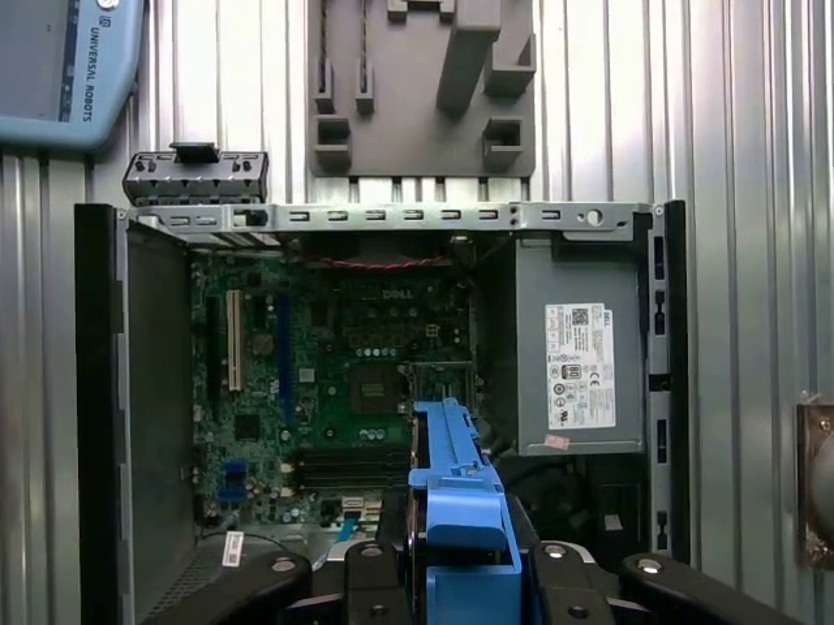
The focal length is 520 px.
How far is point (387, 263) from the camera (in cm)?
30.8
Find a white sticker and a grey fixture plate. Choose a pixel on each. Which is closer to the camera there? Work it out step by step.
White sticker: pixel (580, 366), depth ≈ 31.9 cm
Grey fixture plate: pixel (425, 83), depth ≈ 46.7 cm
Compare the depths: 31.9 < 46.7
Closer: white sticker
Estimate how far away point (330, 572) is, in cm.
10.8
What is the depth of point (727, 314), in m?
0.48
